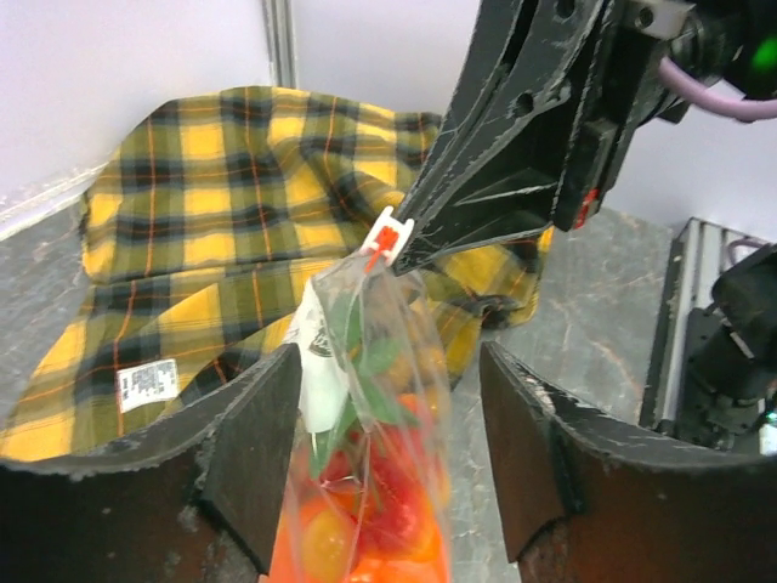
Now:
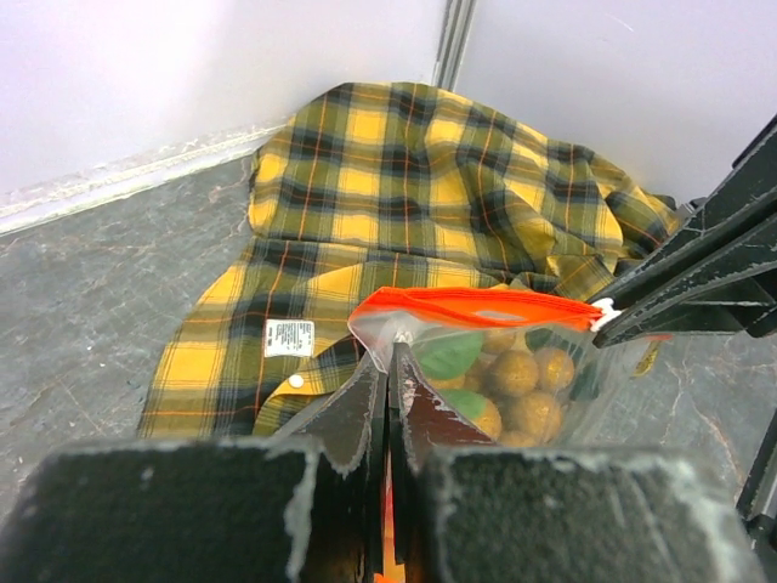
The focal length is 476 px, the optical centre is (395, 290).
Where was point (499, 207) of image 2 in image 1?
[352, 190]
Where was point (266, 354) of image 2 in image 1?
[123, 409]
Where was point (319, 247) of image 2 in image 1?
[171, 278]
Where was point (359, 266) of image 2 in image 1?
[214, 286]
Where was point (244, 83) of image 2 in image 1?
[45, 123]
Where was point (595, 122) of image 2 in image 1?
[436, 86]
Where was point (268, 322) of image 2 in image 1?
[121, 373]
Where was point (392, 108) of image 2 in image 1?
[226, 117]
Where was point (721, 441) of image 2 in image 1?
[615, 361]
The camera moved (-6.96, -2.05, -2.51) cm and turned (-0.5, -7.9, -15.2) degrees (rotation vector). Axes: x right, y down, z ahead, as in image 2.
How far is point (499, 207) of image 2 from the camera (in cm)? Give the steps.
Match in image 1: (352, 190)
Lens distortion: small
With the camera's turn undone = (352, 190) rotated by (0.5, 7.9, 15.2) degrees = (445, 186)
Shift in x = 445 - 499 = -54 px
Pixels from centre = 445 - 395 = 50 px
Depth = (focal length × move right - pixels from centre × move ahead) / shift = (476 × (-6.96) - 50 × (-2.51)) / (-54) = (-3312.96 - (-125.5)) / (-54) = -3187.46 / (-54) = 59.0 cm
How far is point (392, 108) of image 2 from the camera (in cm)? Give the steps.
Match in image 1: (226, 117)
Lens distortion: small
With the camera's turn undone = (226, 117) rotated by (0.5, 7.9, 15.2) degrees = (345, 89)
Shift in x = 345 - 392 = -47 px
Pixels from centre = 345 - 395 = -50 px
Depth = (focal length × move right - pixels from centre × move ahead) / shift = (476 × (-6.96) - (-50) × (-2.51)) / (-47) = (-3312.96 - 125.5) / (-47) = -3438.46 / (-47) = 73.2 cm
